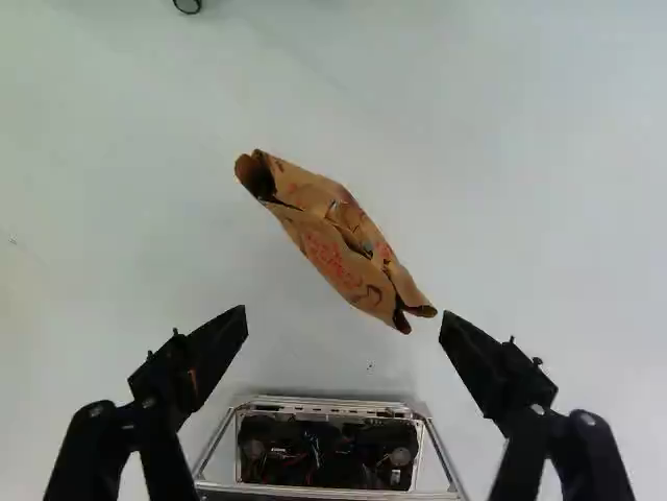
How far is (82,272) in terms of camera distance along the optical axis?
0.715 meters

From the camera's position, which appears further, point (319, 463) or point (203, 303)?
point (203, 303)

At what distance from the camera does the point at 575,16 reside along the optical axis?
606 millimetres

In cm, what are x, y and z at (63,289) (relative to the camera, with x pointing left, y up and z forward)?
(83.8, -8.0, 72.2)

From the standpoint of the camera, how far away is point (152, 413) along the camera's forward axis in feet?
0.324

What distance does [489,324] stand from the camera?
72.1 cm

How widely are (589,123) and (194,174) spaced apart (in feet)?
3.524

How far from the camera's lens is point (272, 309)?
0.728 m

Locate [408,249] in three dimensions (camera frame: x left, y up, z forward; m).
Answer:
(-0.182, 0.035, 0.697)

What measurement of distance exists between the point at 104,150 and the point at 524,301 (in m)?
1.250

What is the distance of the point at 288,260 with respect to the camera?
707mm

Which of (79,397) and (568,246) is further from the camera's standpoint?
(79,397)

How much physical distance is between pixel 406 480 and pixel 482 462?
312 mm

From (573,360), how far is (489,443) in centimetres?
36.1

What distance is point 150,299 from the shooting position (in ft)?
2.380

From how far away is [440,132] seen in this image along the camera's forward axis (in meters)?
0.653

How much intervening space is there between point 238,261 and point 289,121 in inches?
15.90

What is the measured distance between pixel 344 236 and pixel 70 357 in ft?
3.247

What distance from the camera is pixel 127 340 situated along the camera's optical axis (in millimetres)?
743

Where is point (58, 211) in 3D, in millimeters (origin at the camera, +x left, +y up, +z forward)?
(817, 148, 690)
